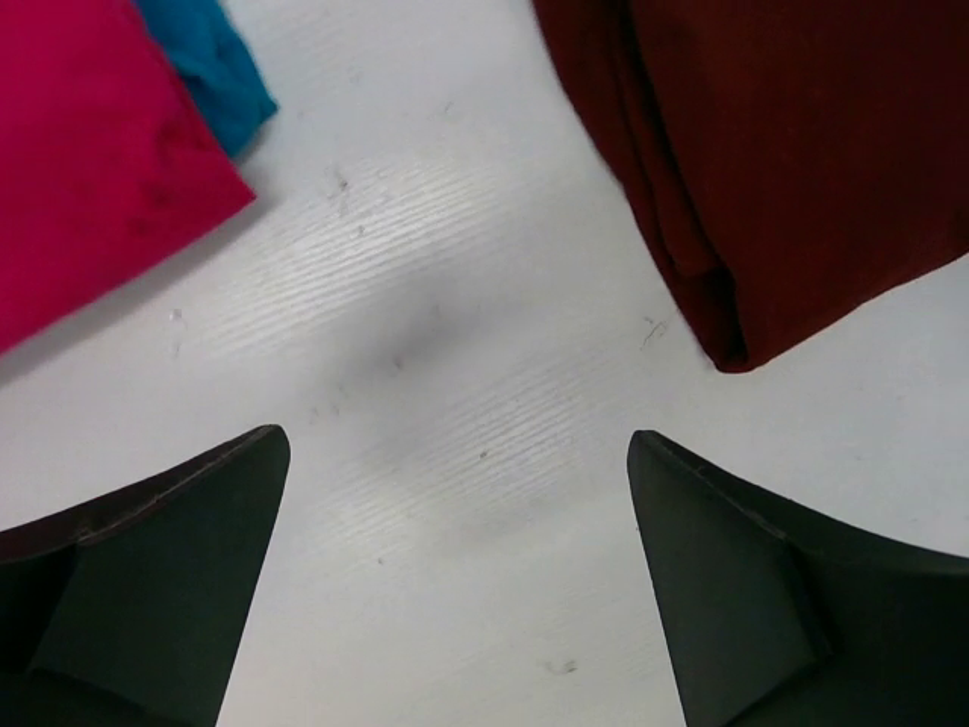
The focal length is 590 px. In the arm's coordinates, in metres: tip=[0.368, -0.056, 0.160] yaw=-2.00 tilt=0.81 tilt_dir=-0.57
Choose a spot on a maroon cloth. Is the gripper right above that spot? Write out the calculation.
Maroon cloth: at (782, 140)
Where the gripper would land: (425, 384)
Offset right in the picture ≈ 0.158 m
Offset up in the picture ≈ 0.111 m
Picture right, in the arm's axes = (cos(yaw), sin(yaw)) = (cos(-2.00), sin(-2.00)) = (-0.416, -0.909)
Picture up, in the arm's axes = (-sin(yaw), cos(yaw)) = (0.909, -0.416)
Move = offset right × picture right + offset up × picture up = 0.158 × (-0.416, -0.909) + 0.111 × (0.909, -0.416) = (0.035, -0.190) m
Goal = tip + move = (0.368, -0.056) + (0.035, -0.190) = (0.403, -0.246) m
Length of the move = √(0.035² + (-0.190)²) = 0.193 m
Lined up (within 0.02 m)? 0.193 ≥ 0.02, so no
